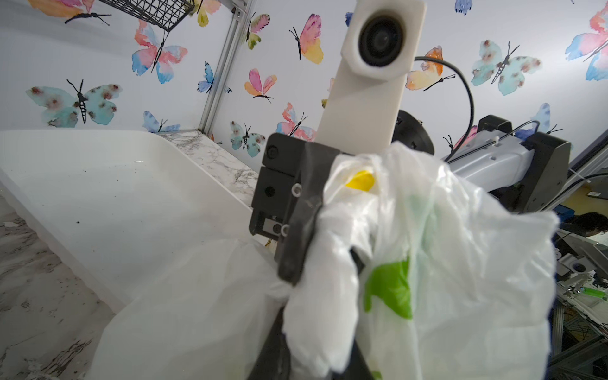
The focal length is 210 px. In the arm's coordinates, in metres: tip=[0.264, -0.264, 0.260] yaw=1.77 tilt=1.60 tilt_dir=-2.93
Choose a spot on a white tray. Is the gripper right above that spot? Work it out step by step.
White tray: at (98, 197)
Going straight down, the gripper lands: below the picture
Offset right in the picture ≈ -0.274 m
Offset up in the picture ≈ 0.257 m
Picture right, in the arm's axes = (cos(yaw), sin(yaw)) = (cos(1.77), sin(1.77)) = (-0.198, 0.980)
Picture up, in the arm's axes = (-sin(yaw), cos(yaw)) = (-0.980, -0.198)
Move = offset right × picture right + offset up × picture up = -0.274 × (-0.198, 0.980) + 0.257 × (-0.980, -0.198) = (-0.198, -0.319) m
Target = tip + move = (0.264, -0.264) + (-0.198, -0.319) = (0.066, -0.583) m
Length of the move = √((-0.198)² + (-0.319)²) = 0.375 m
Lined up (within 0.02 m)? 0.375 ≥ 0.02, so no
